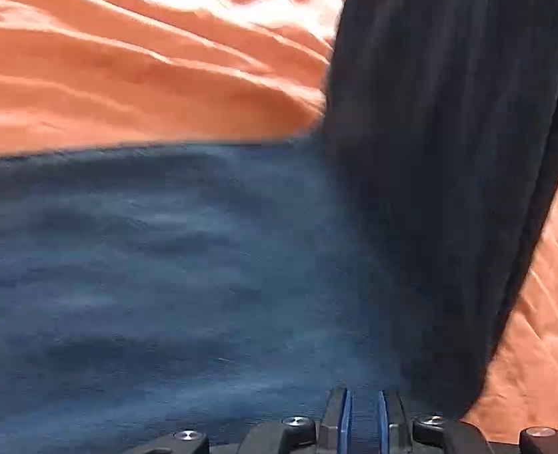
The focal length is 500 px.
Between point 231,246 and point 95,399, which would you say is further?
point 231,246

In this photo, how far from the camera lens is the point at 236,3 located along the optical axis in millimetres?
519

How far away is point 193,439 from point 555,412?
0.724ft

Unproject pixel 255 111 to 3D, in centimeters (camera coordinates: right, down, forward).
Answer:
(-1.8, -8.4, 35.6)

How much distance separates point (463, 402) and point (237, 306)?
123 millimetres

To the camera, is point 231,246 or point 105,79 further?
point 105,79

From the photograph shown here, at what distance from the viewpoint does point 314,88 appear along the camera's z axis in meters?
0.40

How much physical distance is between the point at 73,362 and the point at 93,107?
0.18 meters

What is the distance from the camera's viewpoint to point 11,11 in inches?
15.50

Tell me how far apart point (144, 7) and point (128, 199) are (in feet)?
0.86

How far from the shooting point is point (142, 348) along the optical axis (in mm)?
221

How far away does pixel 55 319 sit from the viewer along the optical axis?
0.718 ft

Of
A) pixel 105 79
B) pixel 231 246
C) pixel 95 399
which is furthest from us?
pixel 105 79

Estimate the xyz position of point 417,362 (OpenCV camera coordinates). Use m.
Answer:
(0.068, 0.067, 0.236)

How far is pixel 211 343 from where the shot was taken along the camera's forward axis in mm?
233

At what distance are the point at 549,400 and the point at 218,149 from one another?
0.25 m

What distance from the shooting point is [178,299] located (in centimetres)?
24.6

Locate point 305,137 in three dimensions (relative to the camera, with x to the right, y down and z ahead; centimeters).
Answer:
(1.8, -6.3, 35.2)

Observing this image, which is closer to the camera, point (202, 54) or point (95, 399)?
point (95, 399)

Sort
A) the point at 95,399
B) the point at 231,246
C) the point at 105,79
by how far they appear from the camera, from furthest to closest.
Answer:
1. the point at 105,79
2. the point at 231,246
3. the point at 95,399

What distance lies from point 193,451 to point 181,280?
0.17 meters

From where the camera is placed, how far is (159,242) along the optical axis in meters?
0.27

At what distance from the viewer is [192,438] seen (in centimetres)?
9.2
